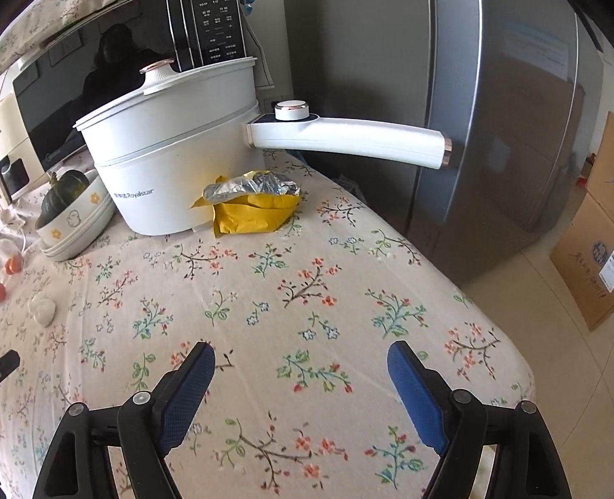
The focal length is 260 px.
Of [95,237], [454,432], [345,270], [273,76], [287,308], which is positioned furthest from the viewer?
[273,76]

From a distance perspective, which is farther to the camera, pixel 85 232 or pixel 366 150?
pixel 85 232

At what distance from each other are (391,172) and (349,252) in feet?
0.76

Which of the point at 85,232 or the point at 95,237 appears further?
the point at 95,237

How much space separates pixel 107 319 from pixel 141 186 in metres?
0.14

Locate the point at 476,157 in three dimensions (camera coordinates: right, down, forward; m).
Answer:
(0.207, -0.119, 0.253)

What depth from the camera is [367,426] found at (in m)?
0.13

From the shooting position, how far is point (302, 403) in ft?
0.49

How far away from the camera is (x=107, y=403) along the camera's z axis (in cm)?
14.0

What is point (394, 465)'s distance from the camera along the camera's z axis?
0.364 feet

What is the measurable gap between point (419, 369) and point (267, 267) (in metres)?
0.18

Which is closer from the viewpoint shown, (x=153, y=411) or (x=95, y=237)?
(x=153, y=411)

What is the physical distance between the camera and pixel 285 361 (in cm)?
17.2

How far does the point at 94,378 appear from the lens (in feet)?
0.51

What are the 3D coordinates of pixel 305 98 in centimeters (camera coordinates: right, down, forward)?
(-0.3, -41.8, 62.6)

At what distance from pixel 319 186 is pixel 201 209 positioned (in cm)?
15.4

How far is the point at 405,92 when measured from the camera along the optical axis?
294mm

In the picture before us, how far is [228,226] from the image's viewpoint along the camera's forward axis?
26.3 cm

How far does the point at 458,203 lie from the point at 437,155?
118mm

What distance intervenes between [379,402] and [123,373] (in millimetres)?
210

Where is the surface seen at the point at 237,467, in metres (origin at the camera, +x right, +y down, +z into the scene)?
(-0.044, 0.137, 0.116)

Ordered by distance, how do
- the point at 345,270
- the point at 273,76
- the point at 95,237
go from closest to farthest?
the point at 345,270, the point at 95,237, the point at 273,76

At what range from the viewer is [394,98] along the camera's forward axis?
0.32 m
